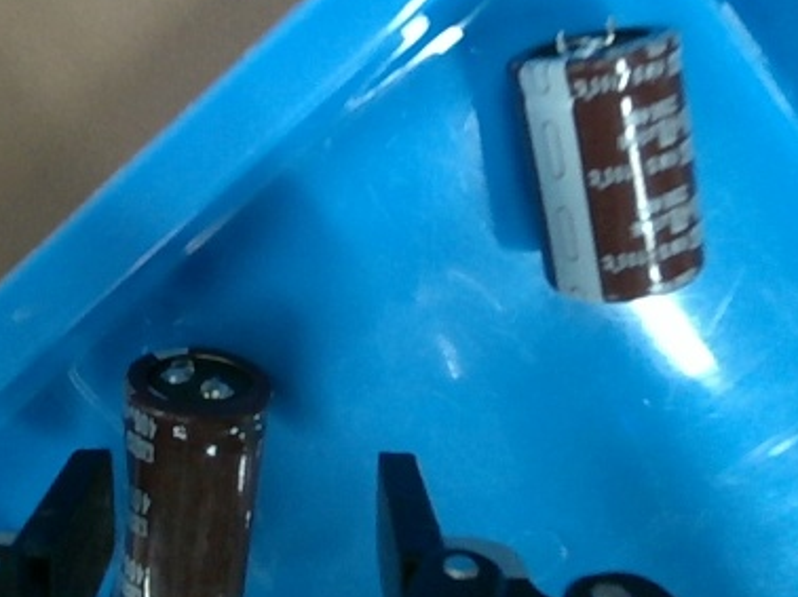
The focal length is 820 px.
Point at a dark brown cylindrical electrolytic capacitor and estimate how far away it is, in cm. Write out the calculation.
Pixel: (195, 403)
Edges: (128, 508), (250, 517)
Size in the image = sqrt((250 - 128)^2 + (517 - 508)^2) = 122 px
True size: about 2.4 cm
Depth = focal length * true size / size in the image = 820 * 2.4 / 122 = 16.1 cm
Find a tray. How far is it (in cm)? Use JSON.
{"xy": [735, 437], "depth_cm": 19.1}
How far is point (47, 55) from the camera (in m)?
0.162
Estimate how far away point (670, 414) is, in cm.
18.8
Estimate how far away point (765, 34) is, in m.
0.160
